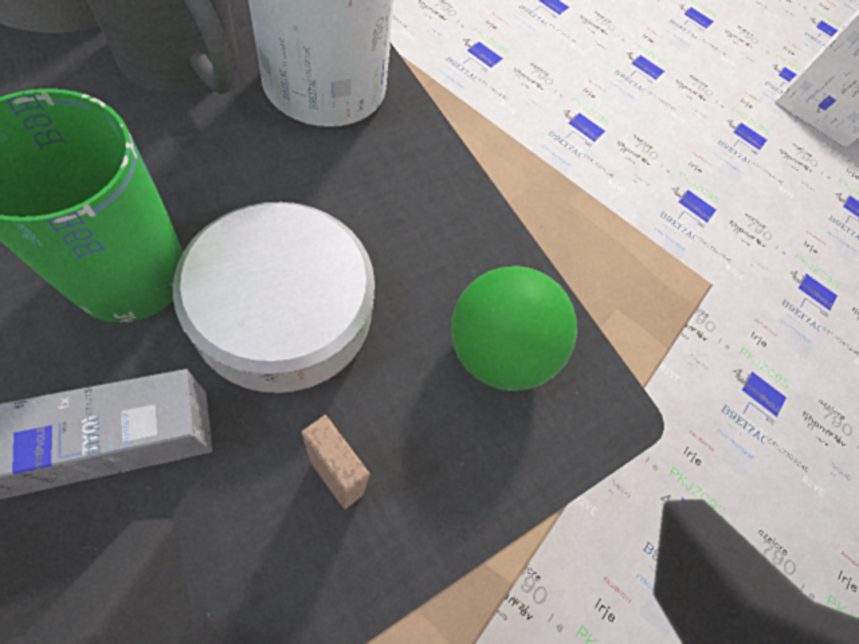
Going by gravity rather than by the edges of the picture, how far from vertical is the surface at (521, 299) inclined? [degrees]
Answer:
81
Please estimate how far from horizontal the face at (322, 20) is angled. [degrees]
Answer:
90
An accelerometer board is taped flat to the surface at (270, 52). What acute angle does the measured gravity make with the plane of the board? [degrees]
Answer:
1
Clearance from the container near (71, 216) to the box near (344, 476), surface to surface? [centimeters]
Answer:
10.1
